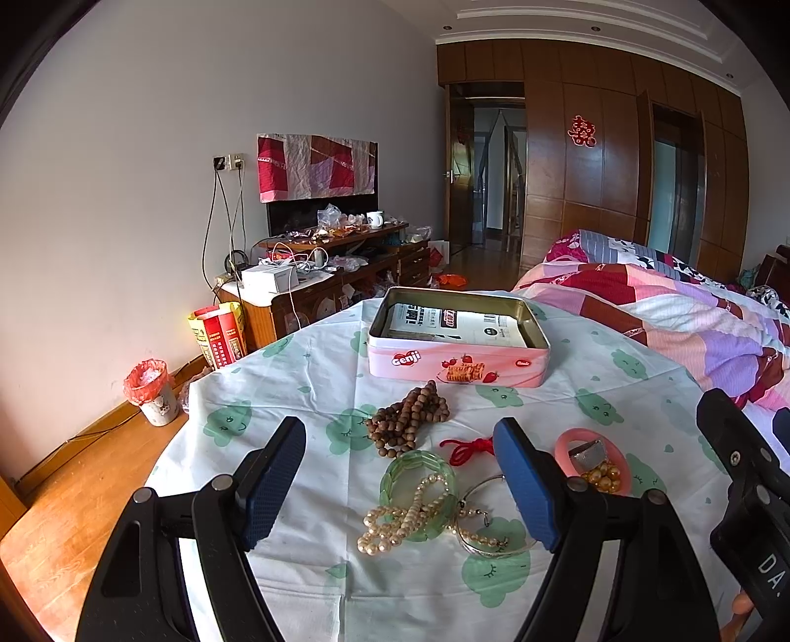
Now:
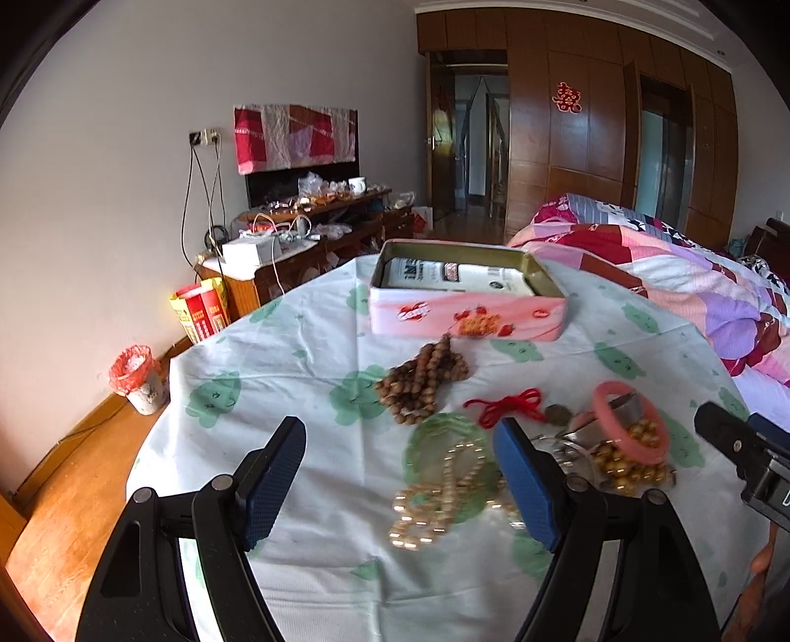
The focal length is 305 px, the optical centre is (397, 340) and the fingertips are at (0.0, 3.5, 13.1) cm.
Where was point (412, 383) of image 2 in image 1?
[396, 423]
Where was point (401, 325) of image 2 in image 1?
[395, 369]
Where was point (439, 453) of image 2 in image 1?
[412, 483]
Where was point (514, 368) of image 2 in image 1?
[493, 413]
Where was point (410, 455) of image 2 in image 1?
[386, 483]
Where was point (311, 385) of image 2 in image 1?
[312, 418]
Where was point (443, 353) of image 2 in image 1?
[427, 398]
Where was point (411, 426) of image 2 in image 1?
[391, 459]
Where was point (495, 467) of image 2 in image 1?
[455, 498]
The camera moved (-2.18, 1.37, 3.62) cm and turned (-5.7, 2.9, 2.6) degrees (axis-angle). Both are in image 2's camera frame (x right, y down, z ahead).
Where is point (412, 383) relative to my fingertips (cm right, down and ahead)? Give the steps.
Same point in image 1: (396, 423)
Lens distortion: small
Corrected for the turn = (396, 423) rotated by (5.7, -2.9, -2.6) degrees = (384, 392)
Disparity in x = 384 - 412 = -28 px
Pixels from centre = 384 - 397 = -13 px
Depth = (focal length * move right - pixels from centre * move ahead) / disparity = (305 * (-2.18) - (-13) * 3.62) / (-28) = (-664.9 - (-47.06)) / (-28) = -617.84 / (-28) = 22.1 cm
Right of the camera = (x - centre x) * depth / focal length = (412 - 397) * 22.1 / 305 = 1.1 cm
Down from the camera = (y - centre y) * depth / focal length = (383 - 340) * 22.1 / 305 = 3.1 cm
From the fingertips = (right, down, depth) - fingertips = (1.1, 3.1, 22.1) - (0.0, 3.5, 13.1) = (1.1, -0.4, 9.0) cm
Is that point where the fingertips would close? no
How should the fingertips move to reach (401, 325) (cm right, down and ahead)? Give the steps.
Same point in image 1: (395, 369)
Lens distortion: small
Corrected for the turn = (395, 369) rotated by (5.7, -2.9, -2.6) degrees = (380, 339)
Disparity in x = 380 - 401 = -21 px
Pixels from centre = 380 - 397 = -17 px
Depth = (focal length * move right - pixels from centre * move ahead) / disparity = (305 * (-2.18) - (-17) * 3.62) / (-21) = (-664.9 - (-61.54)) / (-21) = -603.36 / (-21) = 28.7 cm
Right of the camera = (x - centre x) * depth / focal length = (401 - 397) * 28.7 / 305 = 0.4 cm
Down from the camera = (y - centre y) * depth / focal length = (325 - 340) * 28.7 / 305 = -1.4 cm
From the fingertips = (right, down, depth) - fingertips = (0.4, -1.4, 28.7) - (0.0, 3.5, 13.1) = (0.4, -4.9, 15.6) cm
Is that point where the fingertips would close? no
